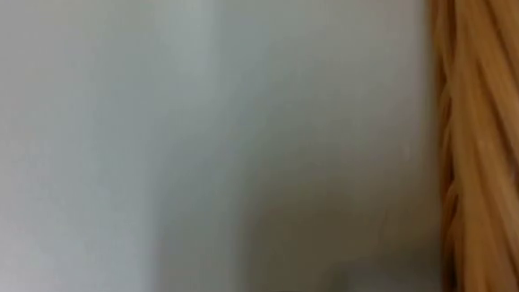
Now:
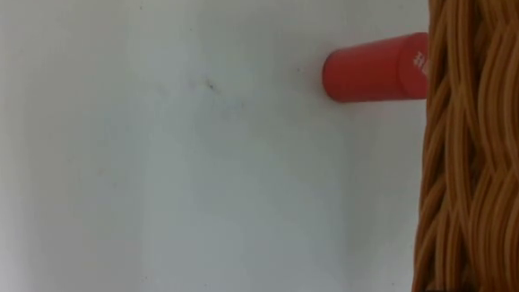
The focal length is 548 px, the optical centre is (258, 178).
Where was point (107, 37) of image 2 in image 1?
out of view
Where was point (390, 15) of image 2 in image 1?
out of view
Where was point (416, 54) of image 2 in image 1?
out of view
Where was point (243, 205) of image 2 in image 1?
out of view
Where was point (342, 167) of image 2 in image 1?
out of view
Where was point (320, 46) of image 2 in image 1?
out of view
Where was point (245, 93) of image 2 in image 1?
out of view
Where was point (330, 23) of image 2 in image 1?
out of view
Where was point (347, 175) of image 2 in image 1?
out of view
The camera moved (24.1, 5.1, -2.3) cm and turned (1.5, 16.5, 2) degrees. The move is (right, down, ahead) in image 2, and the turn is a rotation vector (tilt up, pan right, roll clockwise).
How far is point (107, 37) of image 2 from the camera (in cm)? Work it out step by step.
Match in image 1: out of view, so can't triangulate
Depth by eye ≈ 23.8 cm
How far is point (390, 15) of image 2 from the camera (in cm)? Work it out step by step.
Match in image 1: out of view, so can't triangulate
Depth by eye ≈ 30.4 cm
